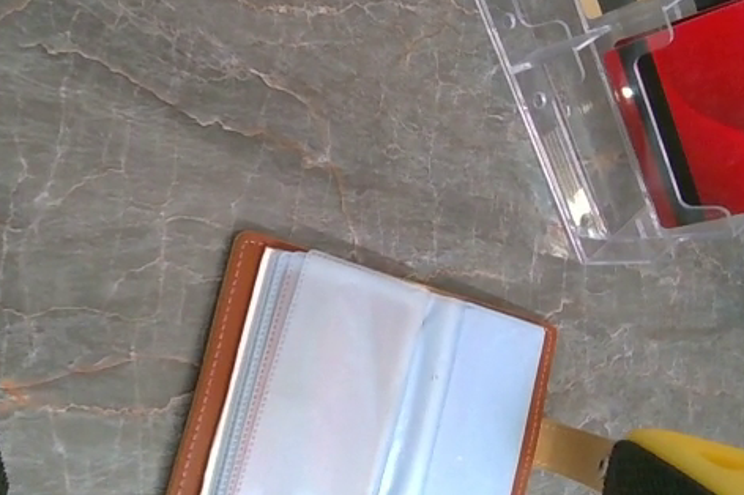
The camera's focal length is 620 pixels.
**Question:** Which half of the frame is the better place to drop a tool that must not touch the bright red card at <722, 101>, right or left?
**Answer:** left

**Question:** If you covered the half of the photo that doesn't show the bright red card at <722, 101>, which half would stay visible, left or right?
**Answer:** right

